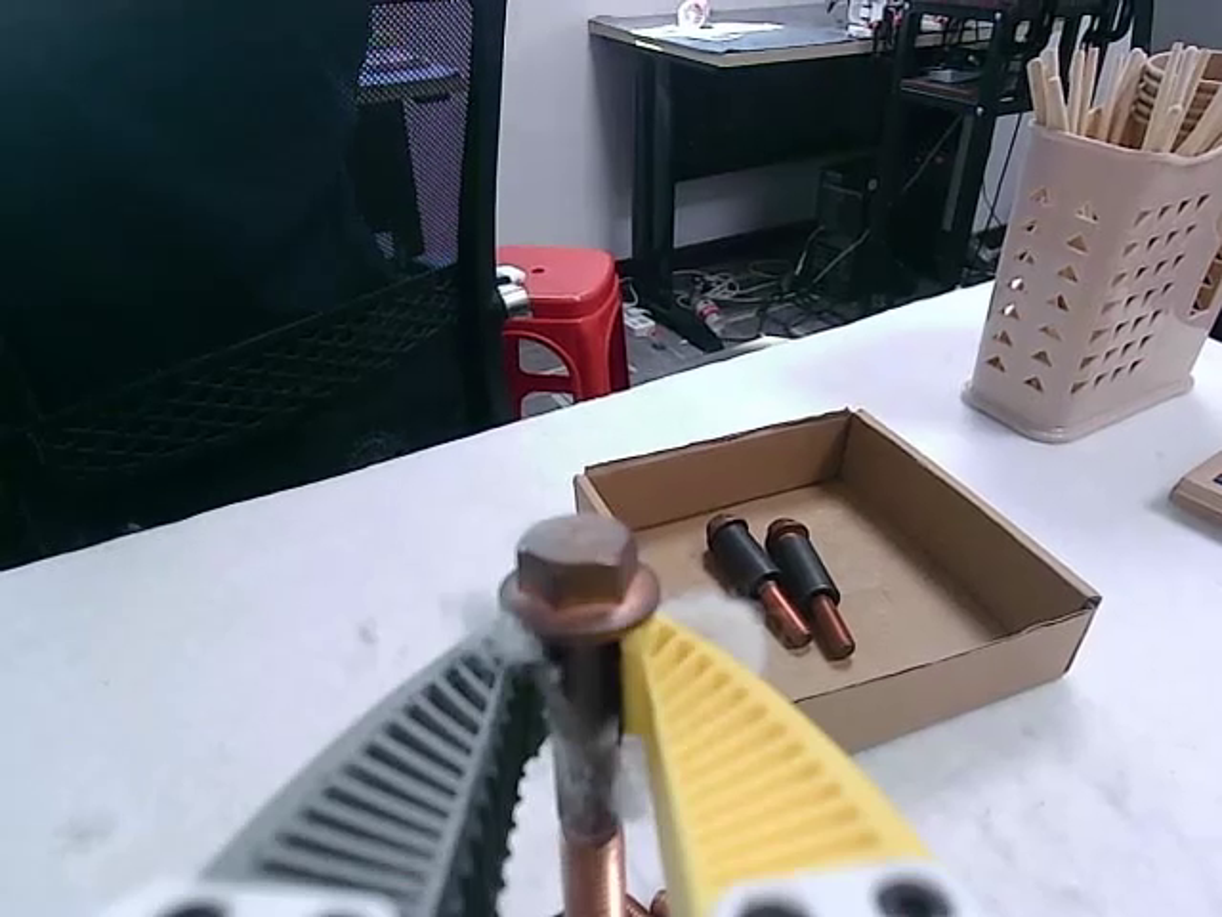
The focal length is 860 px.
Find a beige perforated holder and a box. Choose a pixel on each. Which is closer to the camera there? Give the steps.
Beige perforated holder: at (1117, 268), depth: about 42.0 cm
Box: at (955, 669), depth: about 30.3 cm
Compare the depths: 30.3 < 42.0
Closer: box
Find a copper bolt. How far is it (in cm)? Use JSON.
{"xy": [577, 566], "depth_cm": 11.7}
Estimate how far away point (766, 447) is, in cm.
42.7
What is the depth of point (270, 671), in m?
0.358
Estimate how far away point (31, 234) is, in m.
0.600
